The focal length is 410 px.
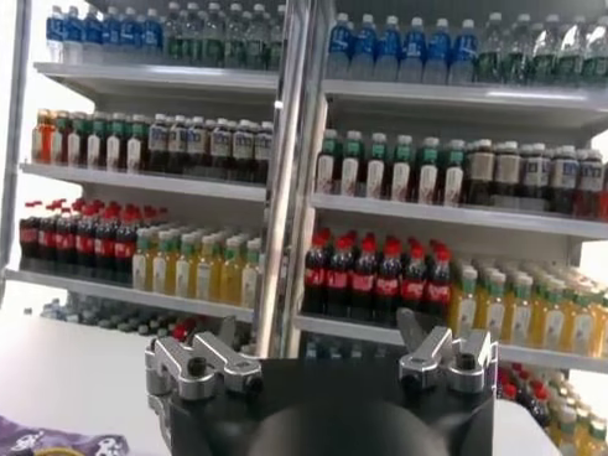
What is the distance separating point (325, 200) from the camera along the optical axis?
3.848ft

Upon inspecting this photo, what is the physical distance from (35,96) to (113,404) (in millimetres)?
2189

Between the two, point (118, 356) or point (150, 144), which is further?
point (150, 144)

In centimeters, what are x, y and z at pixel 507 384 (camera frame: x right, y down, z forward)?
(57.6, 44.4, 113.9)

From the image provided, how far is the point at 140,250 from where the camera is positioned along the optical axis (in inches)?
50.75

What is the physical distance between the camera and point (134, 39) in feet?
4.424

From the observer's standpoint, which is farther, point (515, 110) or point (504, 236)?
point (504, 236)

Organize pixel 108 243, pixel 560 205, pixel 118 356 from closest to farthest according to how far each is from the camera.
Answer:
pixel 118 356
pixel 560 205
pixel 108 243

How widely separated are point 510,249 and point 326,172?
0.736 metres

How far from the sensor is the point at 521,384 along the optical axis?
1.147 metres

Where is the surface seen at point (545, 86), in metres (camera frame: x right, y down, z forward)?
(0.688, -0.403, 1.156)

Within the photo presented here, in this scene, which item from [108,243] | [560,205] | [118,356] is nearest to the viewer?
[118,356]

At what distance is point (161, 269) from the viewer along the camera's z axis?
49.89 inches

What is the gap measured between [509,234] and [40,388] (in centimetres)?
140.0

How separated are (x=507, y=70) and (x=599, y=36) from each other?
0.822ft

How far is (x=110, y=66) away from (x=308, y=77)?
0.679m

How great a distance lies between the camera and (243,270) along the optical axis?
48.36 inches

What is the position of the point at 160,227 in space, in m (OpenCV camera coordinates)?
(-0.486, -0.001, 1.386)

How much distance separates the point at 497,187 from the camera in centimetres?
113.9

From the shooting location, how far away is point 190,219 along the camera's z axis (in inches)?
62.51

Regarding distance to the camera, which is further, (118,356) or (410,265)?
(410,265)

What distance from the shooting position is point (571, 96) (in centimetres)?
110.1

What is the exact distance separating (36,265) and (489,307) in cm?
142.7
